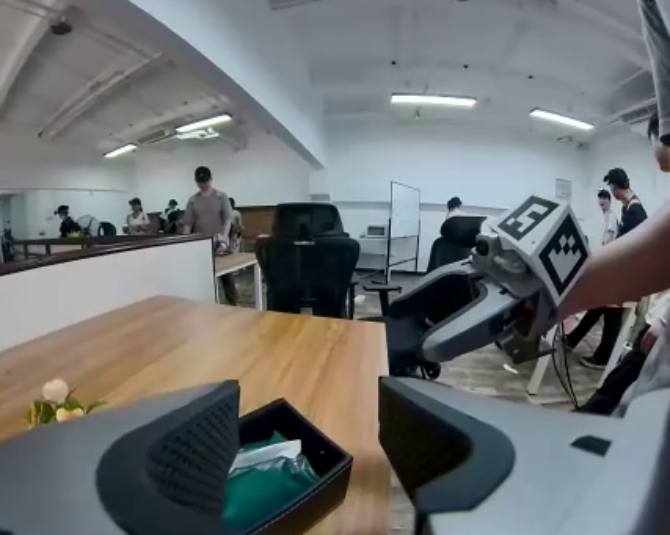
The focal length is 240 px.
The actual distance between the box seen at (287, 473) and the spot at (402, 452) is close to 0.19 meters.
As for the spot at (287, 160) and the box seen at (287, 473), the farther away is the spot at (287, 160).
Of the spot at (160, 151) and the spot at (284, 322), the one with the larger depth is the spot at (160, 151).
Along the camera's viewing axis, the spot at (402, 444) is 0.08 meters out.
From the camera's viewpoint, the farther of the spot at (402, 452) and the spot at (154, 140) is the spot at (154, 140).
